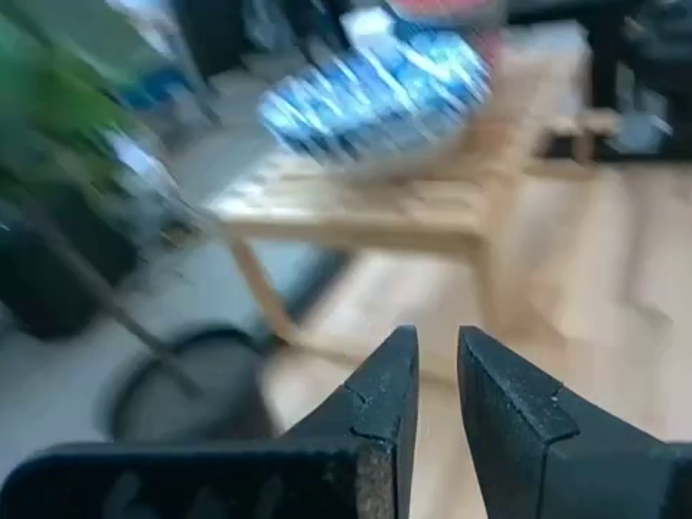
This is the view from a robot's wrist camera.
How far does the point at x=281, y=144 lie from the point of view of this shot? 365 millimetres.
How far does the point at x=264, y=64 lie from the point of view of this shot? 5737 millimetres.
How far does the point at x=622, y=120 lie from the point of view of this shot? 660 millimetres.
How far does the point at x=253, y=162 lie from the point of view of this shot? 3768 millimetres.
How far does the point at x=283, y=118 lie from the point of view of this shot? 392 millimetres.
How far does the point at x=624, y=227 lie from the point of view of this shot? 500 millimetres.
